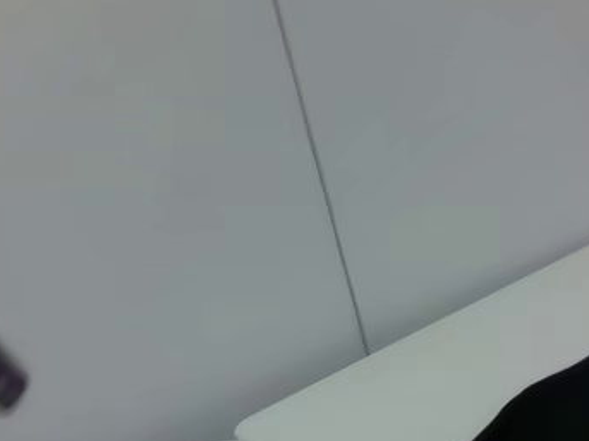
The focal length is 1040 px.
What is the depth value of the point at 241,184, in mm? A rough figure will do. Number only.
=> 899
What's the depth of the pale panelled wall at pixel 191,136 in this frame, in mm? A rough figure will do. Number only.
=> 872
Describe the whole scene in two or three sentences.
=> A plain, pale grey panelled surface with a single thin dark seam fills most of the view, which is tilted. A smooth white surface with a rounded corner runs along the lower right. Dark shapes poke in at the lower right corner and the left edge.
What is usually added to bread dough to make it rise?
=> Yeast
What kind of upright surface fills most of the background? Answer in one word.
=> Wall
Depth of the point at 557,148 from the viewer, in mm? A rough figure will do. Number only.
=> 1069
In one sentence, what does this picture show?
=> It shows a tilted view of a pale grey panelled surface with a white, round-cornered surface in front of it and dark shapes at the edges.
